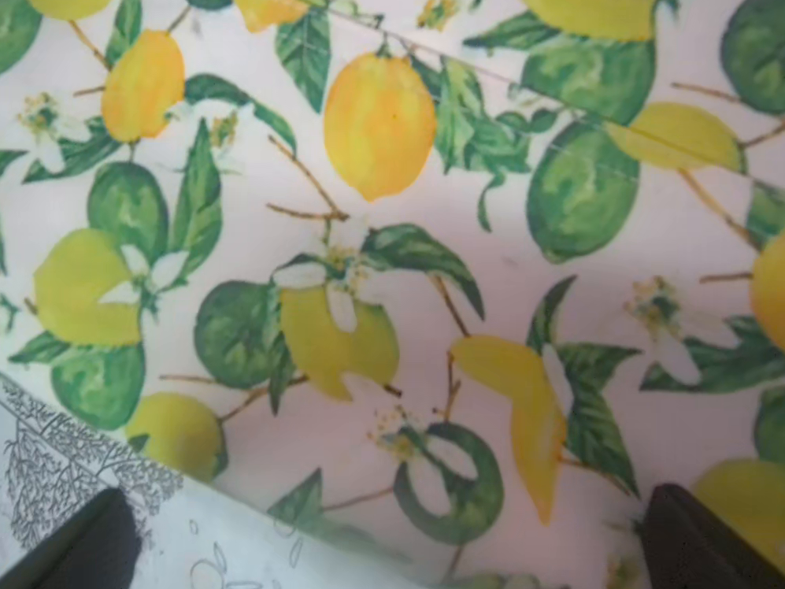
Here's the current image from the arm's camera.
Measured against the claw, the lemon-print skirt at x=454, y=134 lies right.
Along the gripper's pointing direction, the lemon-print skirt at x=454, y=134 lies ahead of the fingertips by 4 centimeters.
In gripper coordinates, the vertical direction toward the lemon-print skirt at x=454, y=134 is up.
